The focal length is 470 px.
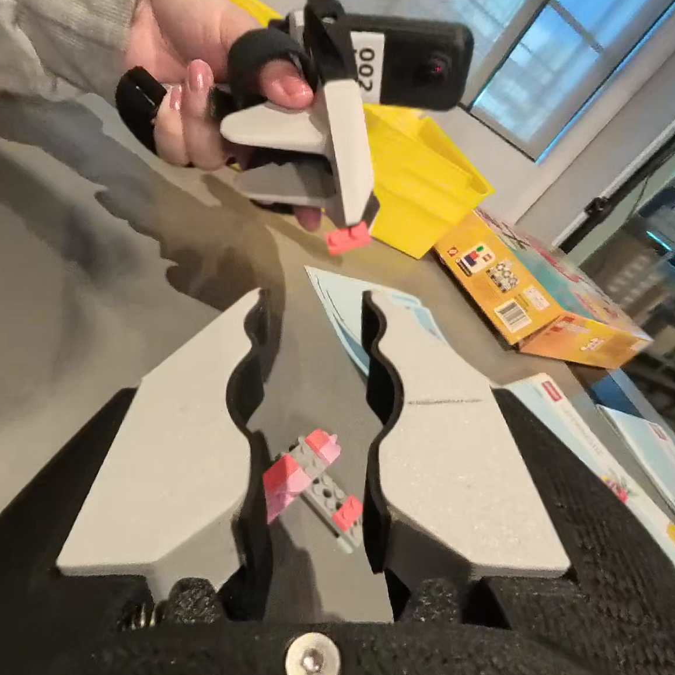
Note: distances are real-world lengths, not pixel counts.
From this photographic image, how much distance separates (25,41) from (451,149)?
425mm

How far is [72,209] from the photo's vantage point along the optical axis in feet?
0.837

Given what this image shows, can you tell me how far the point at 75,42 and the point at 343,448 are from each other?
251 mm

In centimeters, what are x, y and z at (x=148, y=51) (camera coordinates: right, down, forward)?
(-9.9, -14.8, 23.9)

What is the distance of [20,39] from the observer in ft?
0.764

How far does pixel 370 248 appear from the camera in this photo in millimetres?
466

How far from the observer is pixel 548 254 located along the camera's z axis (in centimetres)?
61.0

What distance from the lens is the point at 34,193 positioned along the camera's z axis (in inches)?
9.71

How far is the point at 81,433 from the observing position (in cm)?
8.3

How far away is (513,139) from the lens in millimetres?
3303

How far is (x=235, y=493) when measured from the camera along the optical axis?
2.84 inches

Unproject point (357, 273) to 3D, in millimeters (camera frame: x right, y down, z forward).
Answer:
(16, -56, 409)

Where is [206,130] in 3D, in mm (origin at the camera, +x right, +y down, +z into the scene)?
(-64, -100, 223)

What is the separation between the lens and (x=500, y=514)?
0.071 metres
